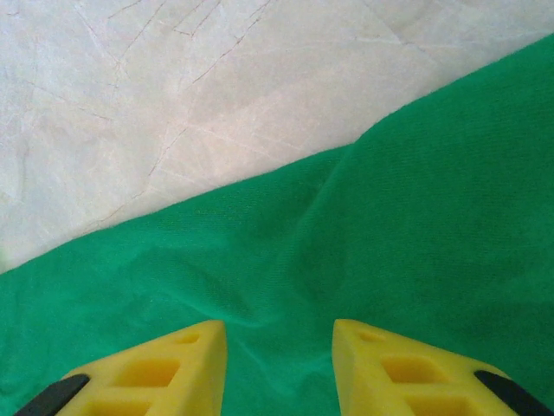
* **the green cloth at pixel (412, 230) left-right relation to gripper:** right
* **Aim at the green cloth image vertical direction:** up
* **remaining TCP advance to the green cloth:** 0.7cm
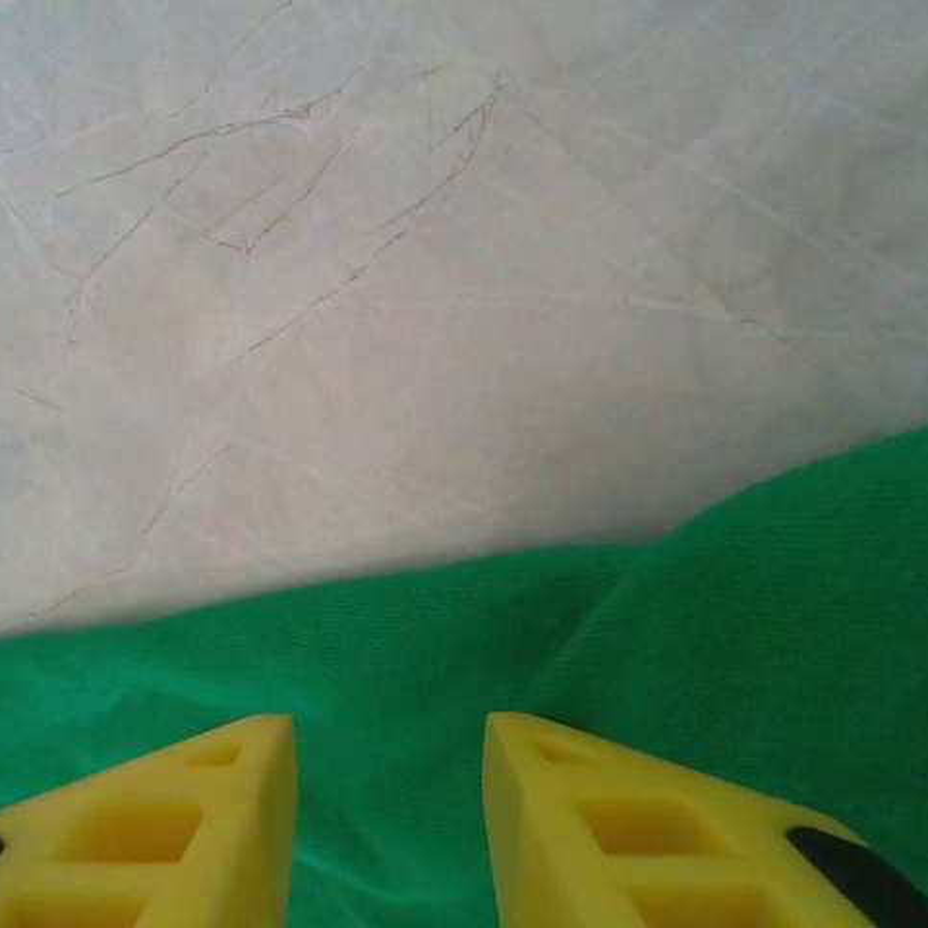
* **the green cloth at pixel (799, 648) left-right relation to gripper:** right
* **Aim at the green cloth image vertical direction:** up
